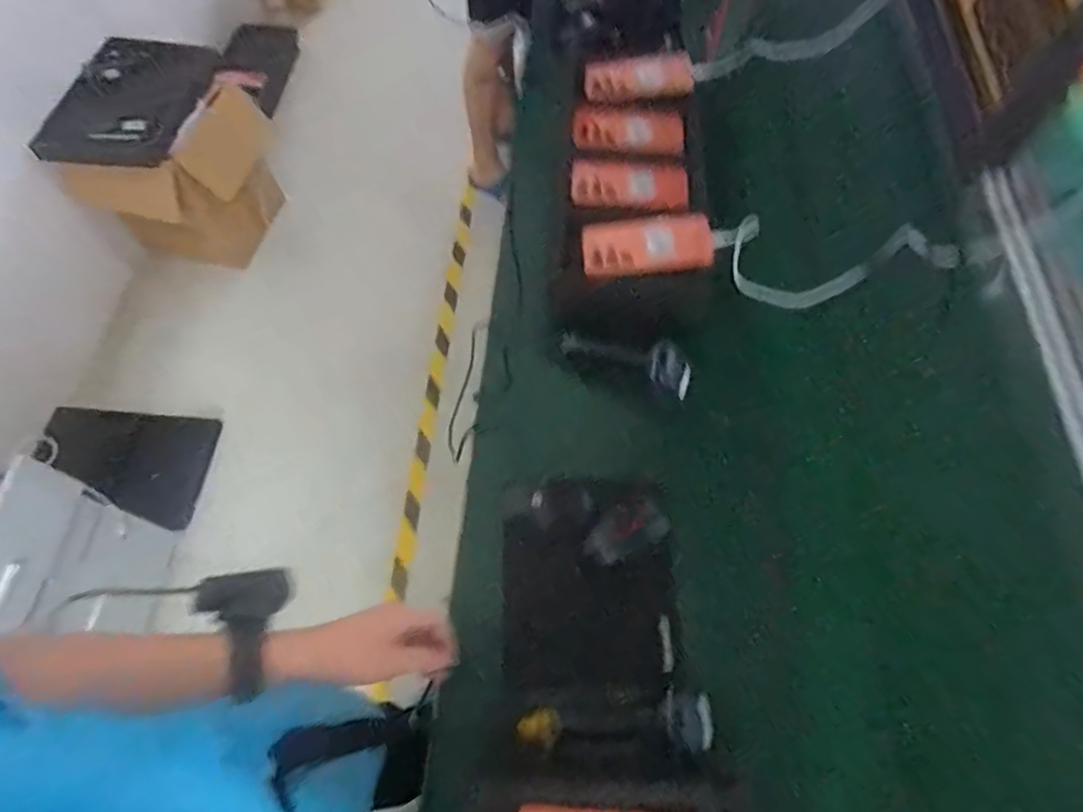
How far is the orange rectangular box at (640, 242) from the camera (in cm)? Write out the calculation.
Edges: (581, 252), (714, 239)
True size ≈ 17.8 cm
Apparent size = √((714 - 581)² + (252 - 239)²) = 134 px
Focal length ≈ 580 px
Depth = focal length × true size / apparent size = 580 × 17.8 / 134 = 77.0 cm
